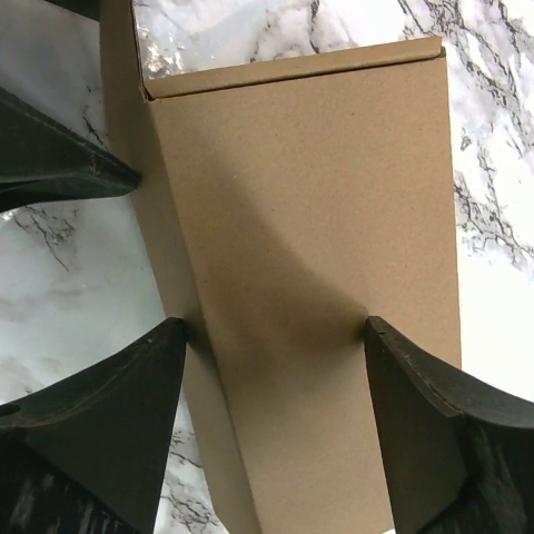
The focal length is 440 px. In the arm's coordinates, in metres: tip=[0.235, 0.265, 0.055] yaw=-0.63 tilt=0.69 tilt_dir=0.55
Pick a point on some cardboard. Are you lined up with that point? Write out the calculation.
Cardboard: at (294, 199)
Where the gripper would land if lowered vertically: (273, 327)
Gap right in the image ≈ 0.003 m
Gap up in the image ≈ 0.045 m
Image right, in the arm's axes = (cos(yaw), sin(yaw)) = (cos(-0.63), sin(-0.63)) = (0.808, -0.589)
Image up, in the arm's axes = (-sin(yaw), cos(yaw)) = (0.589, 0.808)
Move = gap right × image right + gap up × image up = 0.003 × (0.808, -0.589) + 0.045 × (0.589, 0.808) = (0.029, 0.035) m
Goal = tip + move = (0.235, 0.265) + (0.029, 0.035) = (0.264, 0.300) m
Distance to move = √(0.029² + 0.035²) = 0.045 m
Lined up (within 0.02 m)? 0.045 ≥ 0.02, so no
